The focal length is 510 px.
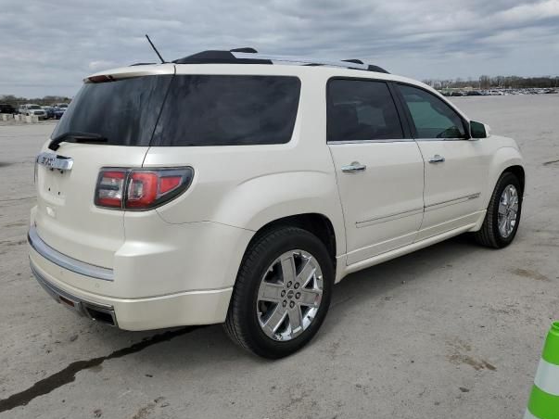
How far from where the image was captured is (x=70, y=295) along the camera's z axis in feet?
9.47

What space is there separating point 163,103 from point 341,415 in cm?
191

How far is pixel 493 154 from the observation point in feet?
16.5

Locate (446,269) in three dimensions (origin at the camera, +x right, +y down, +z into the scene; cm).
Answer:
(158, 56, 478)

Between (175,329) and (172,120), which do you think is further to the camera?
(175,329)

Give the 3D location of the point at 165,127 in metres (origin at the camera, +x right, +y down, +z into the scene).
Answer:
(-0.62, -0.44, 2.73)

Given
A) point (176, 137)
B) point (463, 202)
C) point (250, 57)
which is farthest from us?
point (463, 202)

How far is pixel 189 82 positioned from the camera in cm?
286

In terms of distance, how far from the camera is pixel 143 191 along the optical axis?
8.54 feet

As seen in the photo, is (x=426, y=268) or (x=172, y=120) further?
(x=426, y=268)

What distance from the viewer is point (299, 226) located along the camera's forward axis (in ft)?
11.0

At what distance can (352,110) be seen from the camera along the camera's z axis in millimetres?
3697

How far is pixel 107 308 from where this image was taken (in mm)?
2699

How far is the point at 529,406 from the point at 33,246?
2974 mm

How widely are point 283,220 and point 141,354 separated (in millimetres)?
1292

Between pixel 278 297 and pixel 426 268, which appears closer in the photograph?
pixel 278 297

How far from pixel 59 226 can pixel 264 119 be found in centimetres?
140

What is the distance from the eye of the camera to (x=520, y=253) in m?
5.17

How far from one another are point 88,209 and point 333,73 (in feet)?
6.30

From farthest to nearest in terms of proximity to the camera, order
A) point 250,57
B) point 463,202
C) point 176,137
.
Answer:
point 463,202, point 250,57, point 176,137

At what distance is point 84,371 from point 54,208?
3.34ft

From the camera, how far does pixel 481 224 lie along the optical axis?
16.9 ft

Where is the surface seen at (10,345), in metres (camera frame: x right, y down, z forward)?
(-1.83, 0.92, 3.45)
